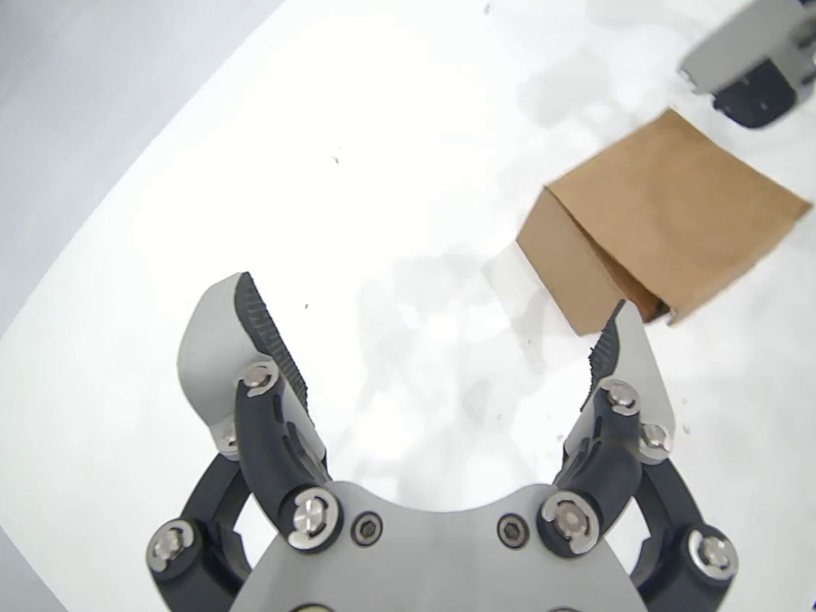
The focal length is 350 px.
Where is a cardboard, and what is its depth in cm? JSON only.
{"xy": [662, 219], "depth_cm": 15.0}
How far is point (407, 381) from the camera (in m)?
0.23
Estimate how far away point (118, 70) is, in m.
1.10
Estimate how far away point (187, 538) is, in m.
0.06
